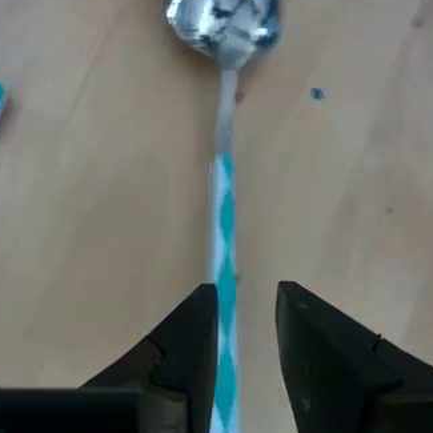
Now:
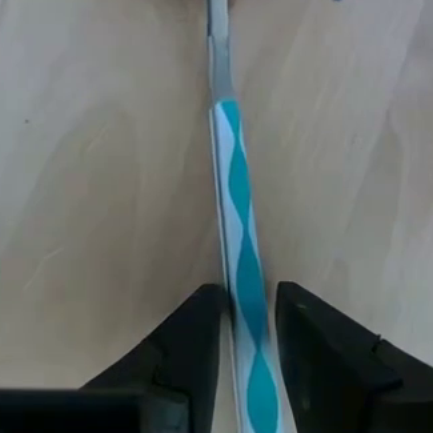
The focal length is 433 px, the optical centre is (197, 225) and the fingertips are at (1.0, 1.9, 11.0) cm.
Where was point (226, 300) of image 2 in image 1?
[215, 302]
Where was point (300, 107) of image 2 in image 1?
[286, 170]
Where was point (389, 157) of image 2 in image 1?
[349, 214]
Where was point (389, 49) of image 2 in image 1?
[353, 136]
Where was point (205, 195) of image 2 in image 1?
[204, 223]
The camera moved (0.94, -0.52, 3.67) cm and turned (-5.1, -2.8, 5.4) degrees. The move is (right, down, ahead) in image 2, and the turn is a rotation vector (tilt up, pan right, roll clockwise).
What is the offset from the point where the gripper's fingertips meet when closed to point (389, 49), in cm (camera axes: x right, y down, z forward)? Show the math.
Same point in image 1: (353, 136)
Lens distortion: small
Without the rotation = (353, 136) rotated by (5.1, 2.8, -5.4) degrees = (370, 77)
Disparity in y = 77 - 49 = 28 px
Pixels from centre = 77 - 225 = -148 px
Depth = (focal length * move down - pixels from centre * move ahead) / disparity = (433 * (-0.52) - (-148) * 3.67) / 28 = (-225.16 - (-543.16)) / 28 = 318 / 28 = 11.4 cm
Right of the camera = (x - centre x) * depth / focal length = (389 - 197) * 11.4 / 433 = 5.1 cm
Down from the camera = (y - centre y) * depth / focal length = (49 - 225) * 11.4 / 433 = -4.6 cm
From the fingertips = (right, down, depth) - fingertips = (5.1, -4.6, 11.4) - (1.0, 1.9, 11.0) = (4.1, -6.5, 0.4) cm
Between the fingers? no
